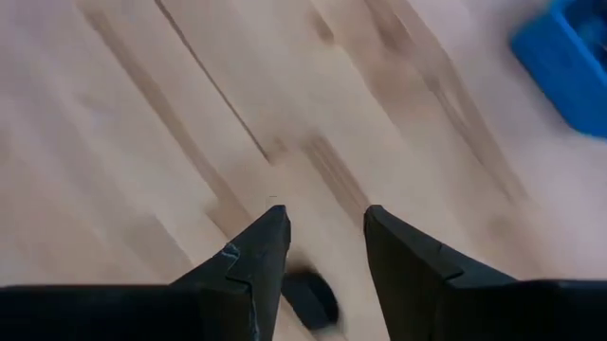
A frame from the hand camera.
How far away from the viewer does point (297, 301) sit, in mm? approximately 205 mm
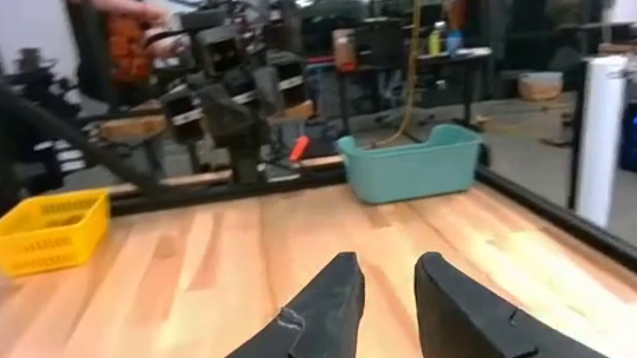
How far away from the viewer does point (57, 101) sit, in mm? approximately 1789 mm
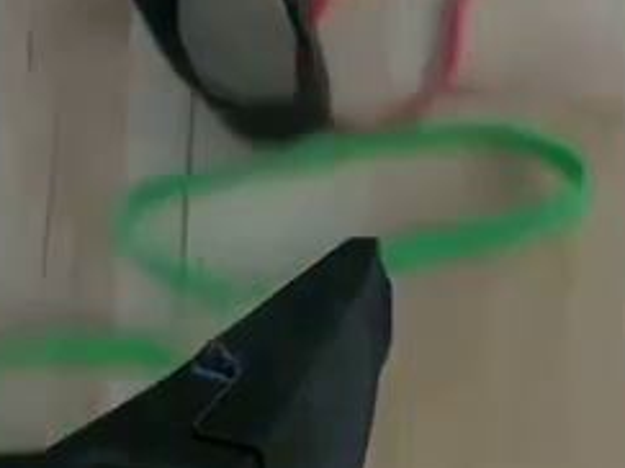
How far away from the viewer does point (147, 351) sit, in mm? approximately 148 mm
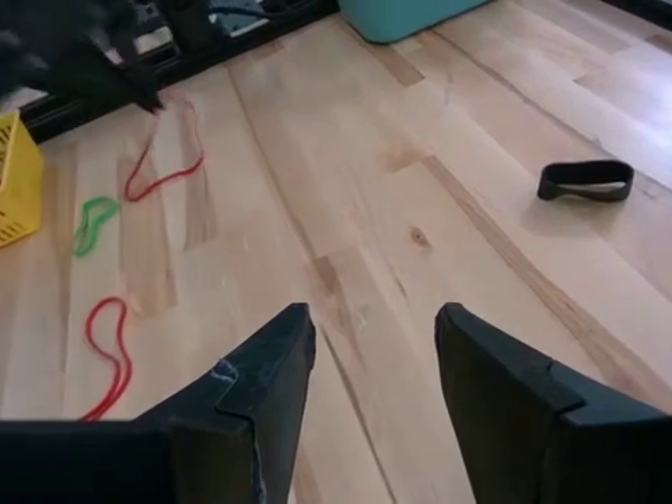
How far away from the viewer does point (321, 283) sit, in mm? approximately 304 mm
